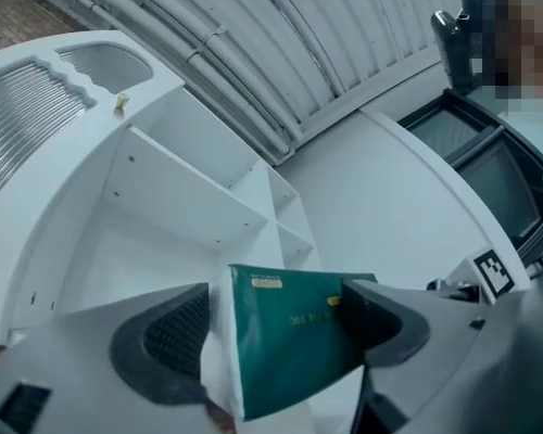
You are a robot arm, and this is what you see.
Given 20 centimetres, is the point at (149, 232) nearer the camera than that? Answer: No.
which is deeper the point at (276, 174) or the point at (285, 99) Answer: point at (285, 99)
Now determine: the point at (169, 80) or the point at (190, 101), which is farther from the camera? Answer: point at (190, 101)
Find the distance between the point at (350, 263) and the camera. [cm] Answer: 87.7
